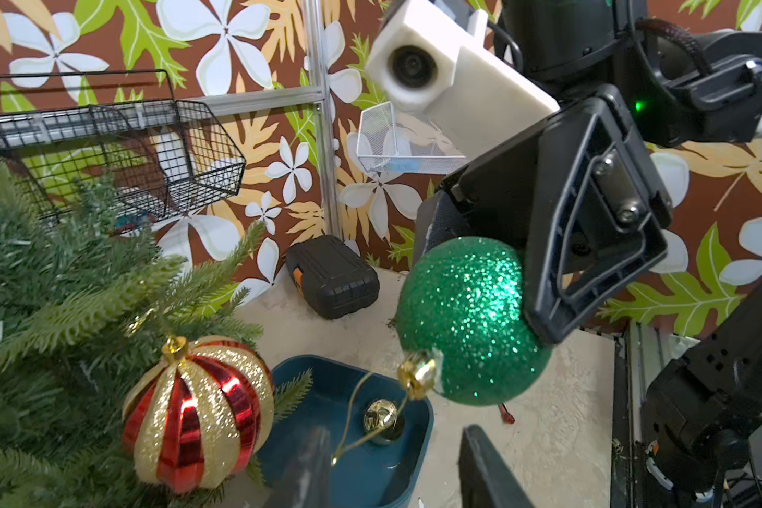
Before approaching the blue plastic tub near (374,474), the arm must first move 26 millimeters left and 354 millimeters down.
